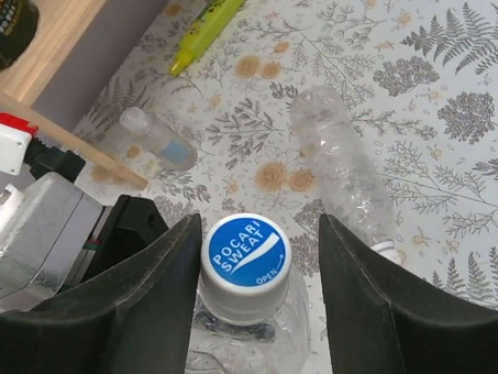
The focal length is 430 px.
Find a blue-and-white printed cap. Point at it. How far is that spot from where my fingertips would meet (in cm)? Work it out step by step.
Where the fingertips would meet: at (260, 225), depth ≈ 14.9 cm
Blue-and-white printed cap: at (244, 253), depth ≈ 14.5 cm
Forward = object depth - fingertip depth = 14.5 - 14.9 = -0.4 cm
Right of the fingertips ≈ -0.5 cm
Down from the fingertips ≈ 0.9 cm
Straight-line distance = √(forward² + right² + down²) = √((-0.4)² + (-0.5)² + 0.9²) = 1.1 cm
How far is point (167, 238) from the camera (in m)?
0.118
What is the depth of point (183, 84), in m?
0.656
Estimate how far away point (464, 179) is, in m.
0.435
